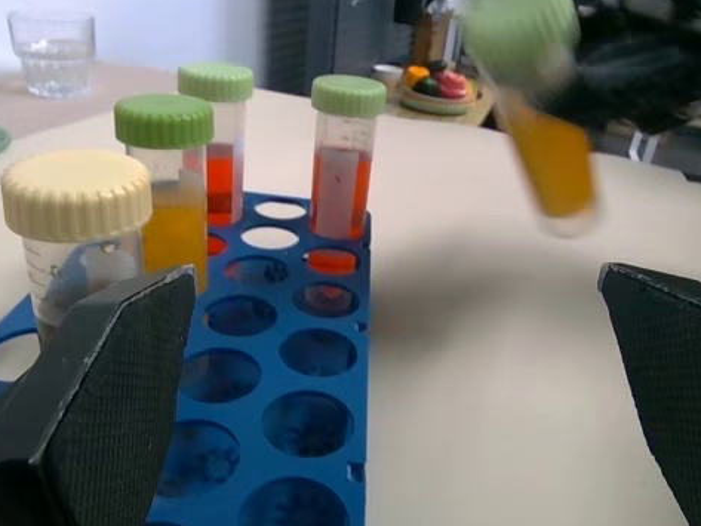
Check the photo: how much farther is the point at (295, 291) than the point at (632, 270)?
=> 159 mm.
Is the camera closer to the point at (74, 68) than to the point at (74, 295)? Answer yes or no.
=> No.
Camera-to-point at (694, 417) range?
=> 76 mm.
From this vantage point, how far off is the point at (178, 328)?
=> 94 mm.
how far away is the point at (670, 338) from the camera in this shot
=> 81 mm.
